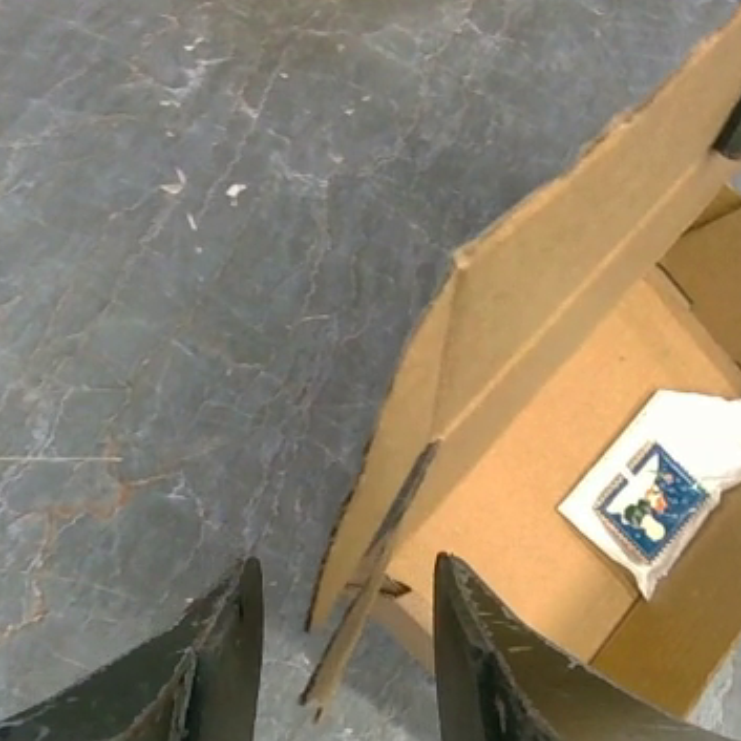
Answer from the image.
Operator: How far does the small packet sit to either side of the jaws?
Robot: Around 13.0 centimeters to the right.
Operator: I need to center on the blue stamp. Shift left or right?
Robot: Right, I think.
